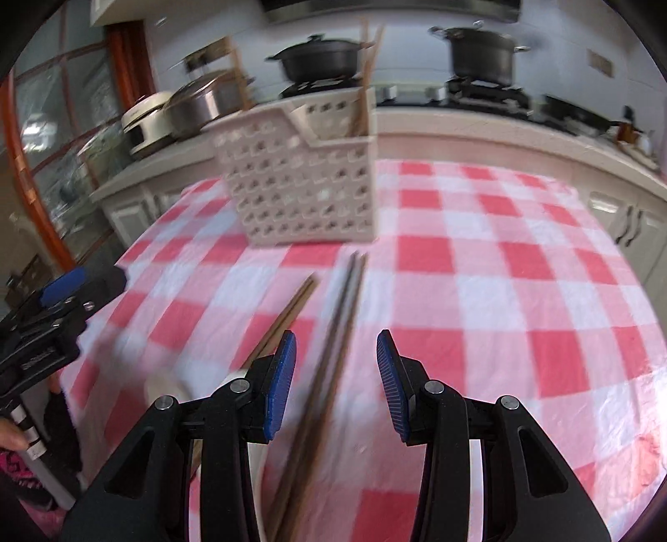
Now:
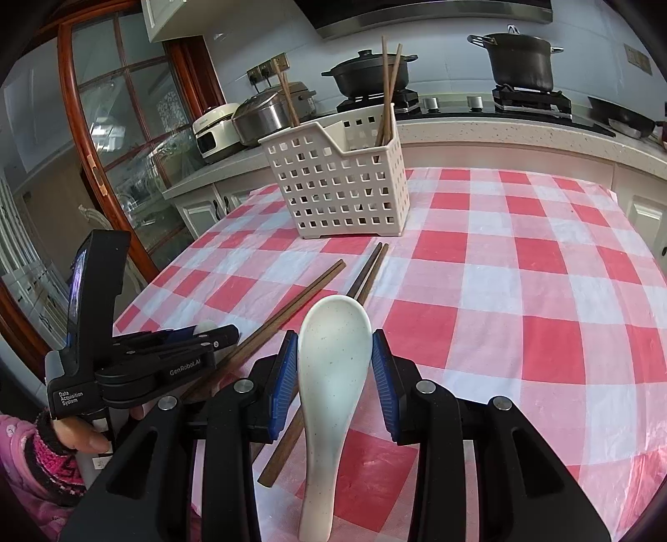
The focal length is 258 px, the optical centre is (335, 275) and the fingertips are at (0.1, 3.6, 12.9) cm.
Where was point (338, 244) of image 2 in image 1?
[301, 255]
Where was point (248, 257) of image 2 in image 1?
[190, 275]
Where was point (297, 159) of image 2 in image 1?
[253, 151]
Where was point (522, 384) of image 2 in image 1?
[540, 402]
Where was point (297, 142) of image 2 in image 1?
[254, 130]
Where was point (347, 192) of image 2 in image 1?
[315, 190]
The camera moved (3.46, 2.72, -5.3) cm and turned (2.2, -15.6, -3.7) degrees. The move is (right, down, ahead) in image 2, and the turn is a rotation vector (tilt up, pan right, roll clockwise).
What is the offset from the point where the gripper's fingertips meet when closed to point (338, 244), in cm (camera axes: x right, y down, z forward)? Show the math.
Same point in image 1: (301, 255)
Lens distortion: small
Without the rotation = (301, 255) rotated by (-2.2, 15.6, 3.7) degrees = (373, 265)
Shift in x = 373 − 338 = 35 px
Pixels from centre = 373 − 335 = 38 px
Depth = (focal length × move right − pixels from centre × move ahead) / shift = (258 × 3.46 − 38 × (-5.3)) / 35 = (892.68 − (-201.4)) / 35 = 1094.08 / 35 = 31.3 cm
Right of the camera = (x − centre x) × depth / focal length = (338 − 335) × 31.3 / 258 = 0.4 cm
Down from the camera = (y − centre y) × depth / focal length = (244 − 275) × 31.3 / 258 = -3.8 cm
Offset = (right, down, depth) − fingertips = (0.4, -3.8, 31.3) − (0.1, 3.6, 12.9) = (0.3, -7.4, 18.4) cm
Would the fingertips close on that exact spot? no
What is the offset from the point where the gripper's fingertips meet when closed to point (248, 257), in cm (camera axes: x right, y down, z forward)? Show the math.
Same point in image 1: (190, 275)
Lens distortion: too large to triangulate
Depth ≈ 35.9 cm
Right of the camera ≈ -12.7 cm
Down from the camera ≈ -2.6 cm
Offset = (right, down, depth) − fingertips = (-12.7, -2.6, 35.9) − (0.1, 3.6, 12.9) = (-12.8, -6.2, 23.0) cm
Would the fingertips close on that exact spot? no
